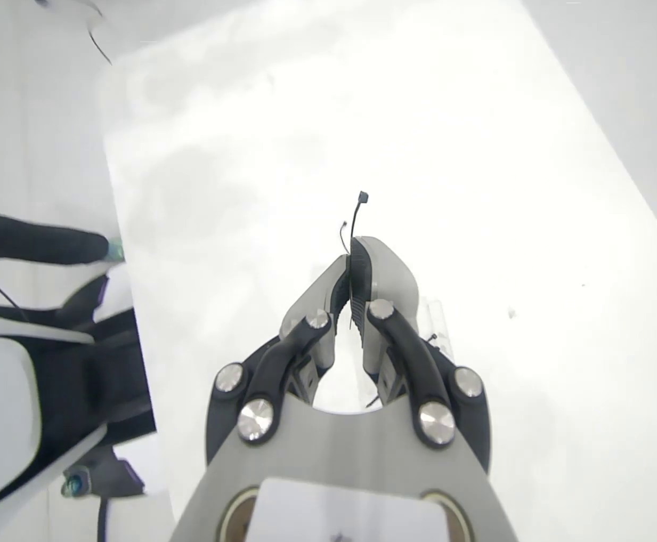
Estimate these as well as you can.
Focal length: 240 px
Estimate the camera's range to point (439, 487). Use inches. Approx. 1.9 in
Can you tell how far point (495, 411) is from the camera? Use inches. Approx. 9.5 in
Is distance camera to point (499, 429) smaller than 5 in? No
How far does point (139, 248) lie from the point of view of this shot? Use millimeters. Approx. 324 mm
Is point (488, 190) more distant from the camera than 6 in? Yes
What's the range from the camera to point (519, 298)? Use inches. Approx. 9.5 in
